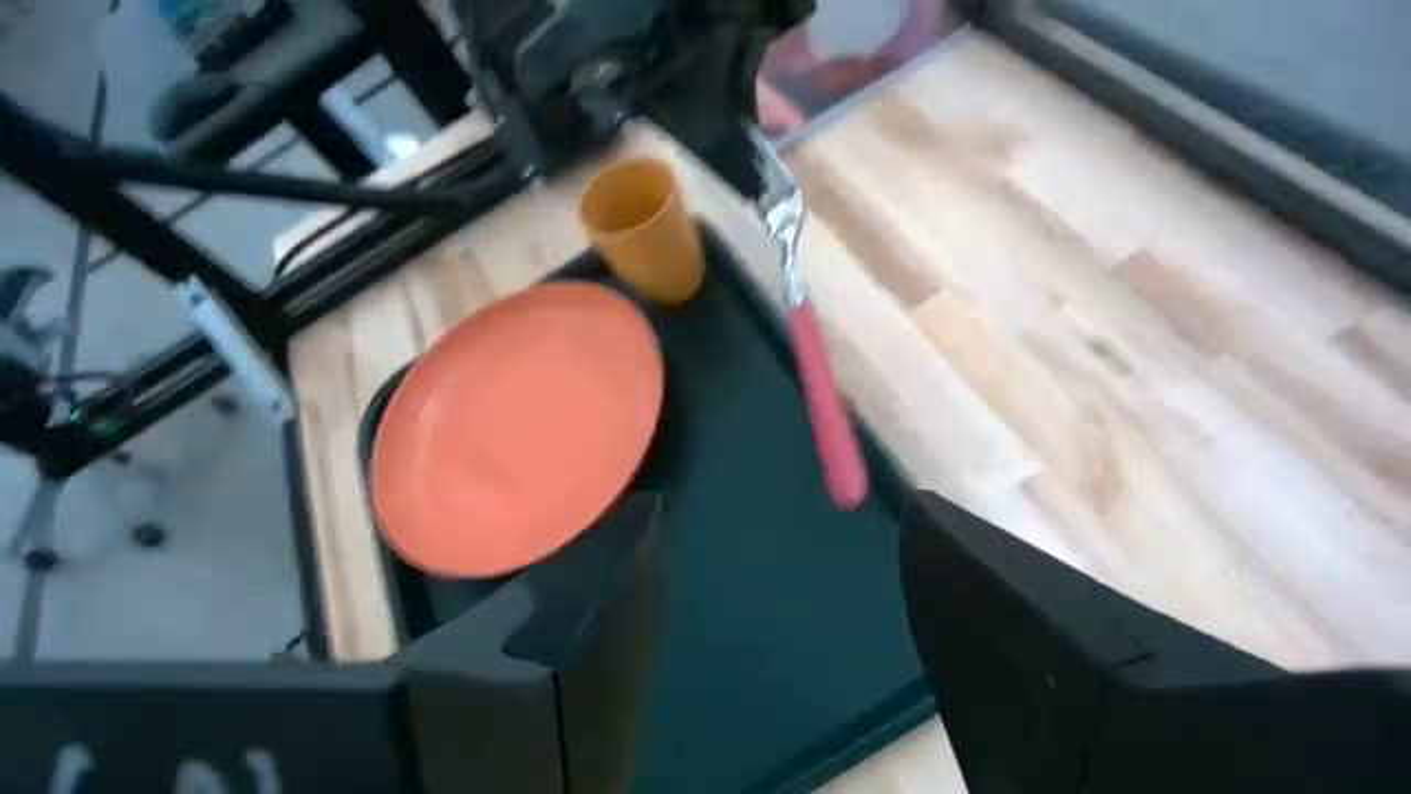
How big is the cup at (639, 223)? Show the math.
True span ≈ 11.9 cm
Endpoints: (613, 164), (675, 303)
Span in pixels = √((675 − 613)² + (303 − 164)²) = 152 px
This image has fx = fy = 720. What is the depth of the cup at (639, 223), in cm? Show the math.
Depth = focal length × true span ÷ span in pixels = 720 × 11.9 ÷ 152 = 56.4 cm
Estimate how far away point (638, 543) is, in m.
0.086
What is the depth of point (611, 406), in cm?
55.2
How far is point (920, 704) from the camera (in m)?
0.383
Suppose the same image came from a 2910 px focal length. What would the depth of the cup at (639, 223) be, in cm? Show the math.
Depth = focal length × true span ÷ span in pixels = 2910 × 11.9 ÷ 152 = 227.8 cm
